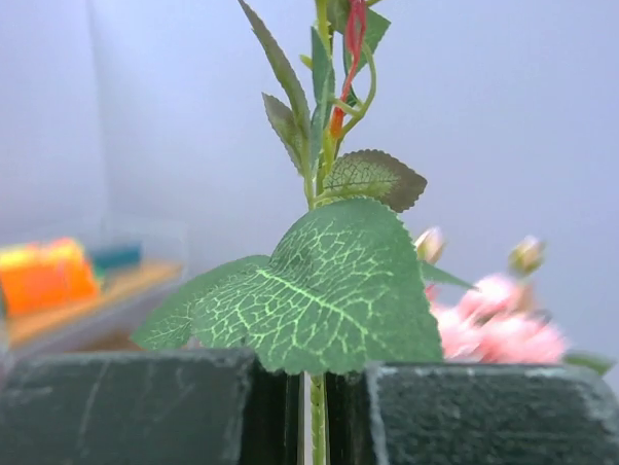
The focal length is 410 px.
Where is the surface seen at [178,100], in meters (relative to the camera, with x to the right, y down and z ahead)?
(-0.223, -0.225, 0.691)

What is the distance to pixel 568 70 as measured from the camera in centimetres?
44.8

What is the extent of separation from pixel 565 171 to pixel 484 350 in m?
0.29

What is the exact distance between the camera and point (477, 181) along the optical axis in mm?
519

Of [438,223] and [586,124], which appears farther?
[438,223]

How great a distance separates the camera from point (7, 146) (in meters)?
0.65

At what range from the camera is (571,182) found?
0.47 meters

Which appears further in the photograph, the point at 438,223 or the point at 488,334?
the point at 438,223

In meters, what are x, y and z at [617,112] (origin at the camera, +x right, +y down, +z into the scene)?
(0.343, -0.133, 0.437)

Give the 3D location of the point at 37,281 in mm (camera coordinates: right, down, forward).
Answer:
(-363, 65, 542)

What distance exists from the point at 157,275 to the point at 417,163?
1.433 ft

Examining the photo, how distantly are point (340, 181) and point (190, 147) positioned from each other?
62.8 centimetres

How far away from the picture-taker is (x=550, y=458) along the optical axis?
0.093 ft

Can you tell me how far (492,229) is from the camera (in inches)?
20.64

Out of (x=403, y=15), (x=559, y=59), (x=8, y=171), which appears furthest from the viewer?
(x=8, y=171)

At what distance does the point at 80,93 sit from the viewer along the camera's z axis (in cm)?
73.9

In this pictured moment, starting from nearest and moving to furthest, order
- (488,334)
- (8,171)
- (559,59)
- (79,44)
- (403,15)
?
1. (488,334)
2. (559,59)
3. (403,15)
4. (8,171)
5. (79,44)

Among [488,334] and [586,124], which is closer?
[488,334]

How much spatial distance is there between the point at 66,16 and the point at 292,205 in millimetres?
517

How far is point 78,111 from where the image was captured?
73.8cm

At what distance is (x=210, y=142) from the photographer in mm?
684

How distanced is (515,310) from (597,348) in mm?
243

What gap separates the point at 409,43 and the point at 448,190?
19.7 centimetres
